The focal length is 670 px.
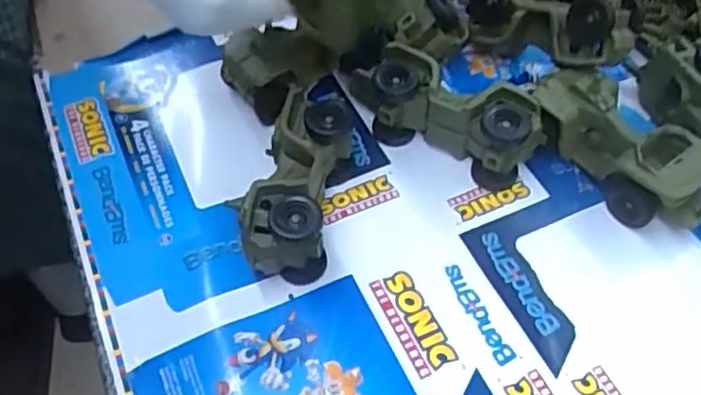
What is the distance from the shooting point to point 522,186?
649mm

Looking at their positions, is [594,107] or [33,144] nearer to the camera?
[594,107]

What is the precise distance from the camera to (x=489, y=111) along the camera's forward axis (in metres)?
0.61

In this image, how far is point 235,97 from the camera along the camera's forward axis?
735mm

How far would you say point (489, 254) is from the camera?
61.0 centimetres

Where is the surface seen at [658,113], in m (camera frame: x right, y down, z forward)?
(0.311, -0.085, 0.677)

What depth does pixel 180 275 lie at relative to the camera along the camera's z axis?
0.60 m

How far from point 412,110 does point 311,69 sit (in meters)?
0.12

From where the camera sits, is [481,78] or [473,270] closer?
[473,270]

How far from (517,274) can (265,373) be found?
23.5 cm

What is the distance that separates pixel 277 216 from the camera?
1.790ft

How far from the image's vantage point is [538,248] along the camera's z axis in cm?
62.4

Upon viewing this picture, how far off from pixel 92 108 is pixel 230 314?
29.5cm

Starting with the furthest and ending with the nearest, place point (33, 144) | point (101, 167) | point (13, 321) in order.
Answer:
point (13, 321)
point (33, 144)
point (101, 167)

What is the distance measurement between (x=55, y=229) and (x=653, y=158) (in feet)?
2.74

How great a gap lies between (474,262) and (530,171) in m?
0.12

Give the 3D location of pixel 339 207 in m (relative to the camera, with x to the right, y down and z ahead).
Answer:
(-0.010, 0.010, 0.642)

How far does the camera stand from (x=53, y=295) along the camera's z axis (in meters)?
1.14

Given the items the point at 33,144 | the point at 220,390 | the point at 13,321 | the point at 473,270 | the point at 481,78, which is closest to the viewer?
the point at 220,390

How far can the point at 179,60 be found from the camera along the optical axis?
0.77 metres

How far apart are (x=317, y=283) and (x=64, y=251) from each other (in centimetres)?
63.9

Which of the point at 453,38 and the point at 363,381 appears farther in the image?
the point at 453,38

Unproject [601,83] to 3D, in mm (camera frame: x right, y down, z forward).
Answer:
(229, -104, 611)
